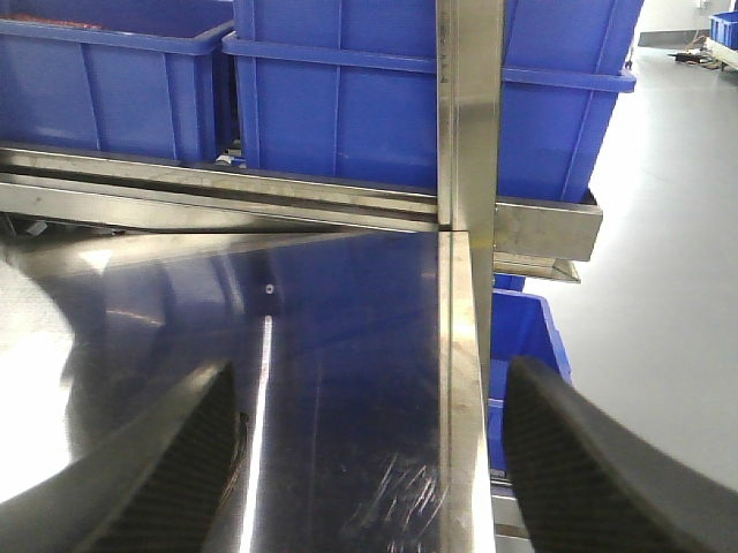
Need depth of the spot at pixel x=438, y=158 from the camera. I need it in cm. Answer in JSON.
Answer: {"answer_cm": 63.4}
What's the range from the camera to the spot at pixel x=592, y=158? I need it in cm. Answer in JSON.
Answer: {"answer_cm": 70.1}
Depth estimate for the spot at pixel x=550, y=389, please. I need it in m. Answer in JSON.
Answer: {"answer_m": 0.100}
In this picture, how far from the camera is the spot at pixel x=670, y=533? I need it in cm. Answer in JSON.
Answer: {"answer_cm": 6.0}
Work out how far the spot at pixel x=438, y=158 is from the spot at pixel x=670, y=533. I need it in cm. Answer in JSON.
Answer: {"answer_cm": 59.2}
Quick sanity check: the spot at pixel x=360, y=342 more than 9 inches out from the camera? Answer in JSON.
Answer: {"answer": true}
